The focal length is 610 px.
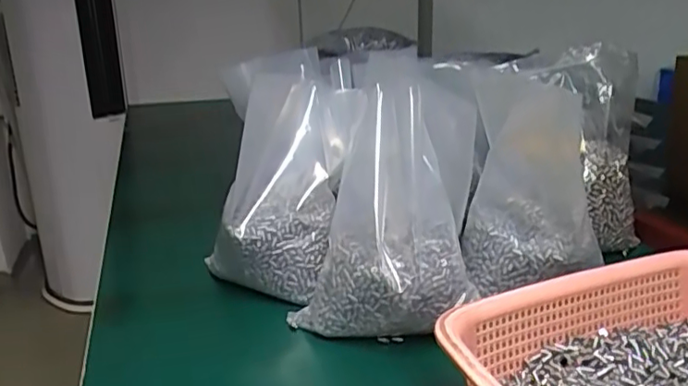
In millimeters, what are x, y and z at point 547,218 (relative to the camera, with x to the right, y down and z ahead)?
(188, 23, 560)

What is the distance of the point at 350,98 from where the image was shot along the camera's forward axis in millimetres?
640

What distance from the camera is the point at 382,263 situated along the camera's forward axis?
47.7cm

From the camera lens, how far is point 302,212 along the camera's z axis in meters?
0.564

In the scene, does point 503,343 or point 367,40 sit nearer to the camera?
point 503,343

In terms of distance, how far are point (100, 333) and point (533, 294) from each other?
386mm

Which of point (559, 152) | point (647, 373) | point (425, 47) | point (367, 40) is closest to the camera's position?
point (647, 373)

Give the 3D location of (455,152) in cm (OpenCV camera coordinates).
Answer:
(9.7, -3.5, 52.7)

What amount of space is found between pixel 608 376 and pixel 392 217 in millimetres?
196

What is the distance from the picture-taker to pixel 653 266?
1.602 ft

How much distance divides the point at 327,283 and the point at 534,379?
0.179 m

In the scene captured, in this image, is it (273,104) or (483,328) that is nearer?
(483,328)

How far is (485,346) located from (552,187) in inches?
7.33

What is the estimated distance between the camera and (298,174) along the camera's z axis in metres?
0.587

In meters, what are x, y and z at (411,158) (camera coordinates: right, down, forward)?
(0.054, -0.028, 0.487)

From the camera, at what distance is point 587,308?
46.8cm

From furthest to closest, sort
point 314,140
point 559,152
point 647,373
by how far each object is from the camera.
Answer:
point 314,140
point 559,152
point 647,373

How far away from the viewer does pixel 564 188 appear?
0.533 metres

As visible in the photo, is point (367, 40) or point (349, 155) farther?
point (367, 40)

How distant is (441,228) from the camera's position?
51.9 centimetres

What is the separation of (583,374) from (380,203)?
0.637 feet

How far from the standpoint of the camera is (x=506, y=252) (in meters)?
0.546

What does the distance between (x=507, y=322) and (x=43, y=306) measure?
2.389 m
